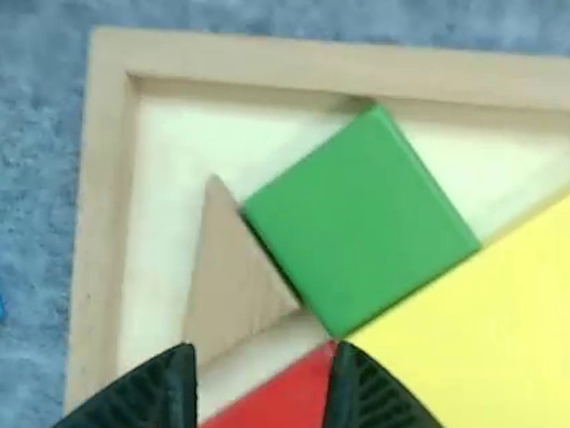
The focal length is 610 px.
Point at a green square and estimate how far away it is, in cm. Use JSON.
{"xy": [357, 224], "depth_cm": 12.1}
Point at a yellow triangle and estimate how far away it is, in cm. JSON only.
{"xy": [496, 342], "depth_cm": 11.9}
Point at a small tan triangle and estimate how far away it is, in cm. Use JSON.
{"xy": [241, 295], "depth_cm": 13.0}
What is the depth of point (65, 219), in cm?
14.7
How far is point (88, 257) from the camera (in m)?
0.138
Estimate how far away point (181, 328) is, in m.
0.140
